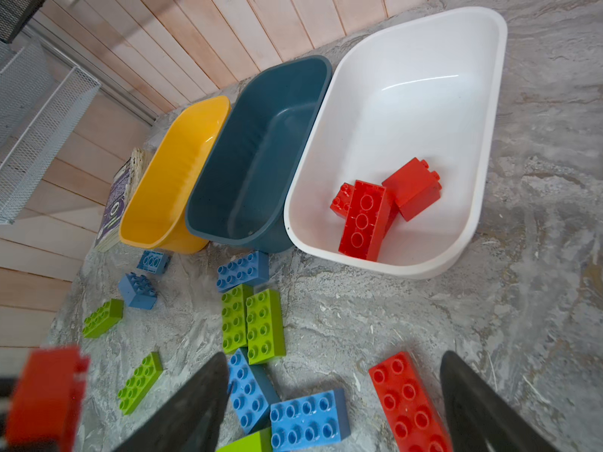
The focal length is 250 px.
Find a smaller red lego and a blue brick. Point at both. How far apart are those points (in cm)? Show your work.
Smaller red lego: at (412, 415), depth ≈ 17.5 cm
Blue brick: at (309, 419), depth ≈ 20.4 cm
Gap in the image plane ≈ 7.8 cm
Depth gap = 20.4 − 17.5 = 2.9 cm
Total distance = √(gap in the image plane² + depth gap²) = √(7.8² + 2.9²) = 8.3 cm
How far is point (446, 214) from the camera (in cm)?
23.2
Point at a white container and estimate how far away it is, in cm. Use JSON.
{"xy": [412, 96], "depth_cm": 30.2}
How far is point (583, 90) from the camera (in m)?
0.22
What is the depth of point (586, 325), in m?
0.17
